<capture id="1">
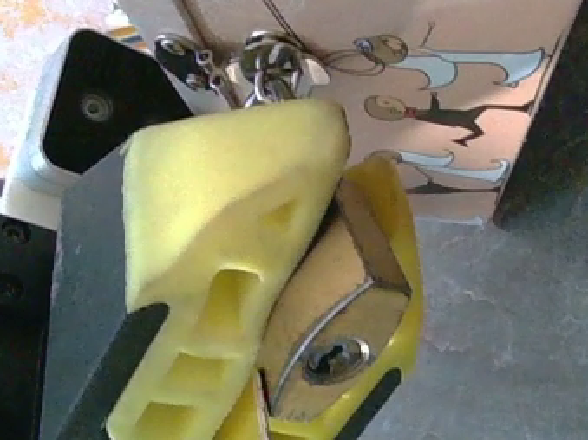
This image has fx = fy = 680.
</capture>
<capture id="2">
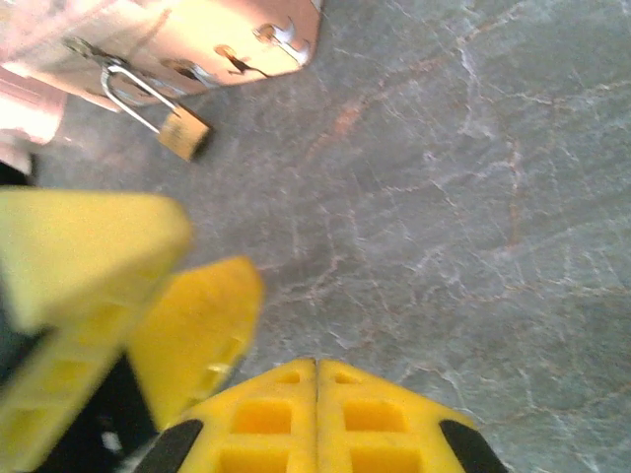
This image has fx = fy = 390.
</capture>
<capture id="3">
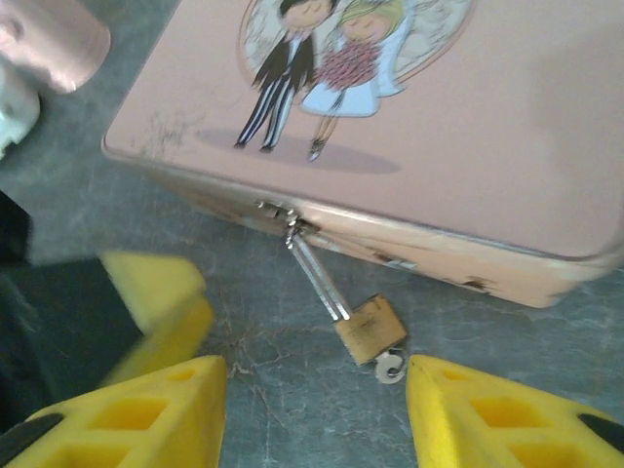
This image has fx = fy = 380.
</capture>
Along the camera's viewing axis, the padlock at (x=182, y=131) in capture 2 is 252 mm out.
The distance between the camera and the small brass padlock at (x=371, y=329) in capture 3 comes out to 193 mm.
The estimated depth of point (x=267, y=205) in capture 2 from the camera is 219 mm.
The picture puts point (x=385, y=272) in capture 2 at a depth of 170 mm.
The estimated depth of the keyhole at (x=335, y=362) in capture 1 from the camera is 102 mm.
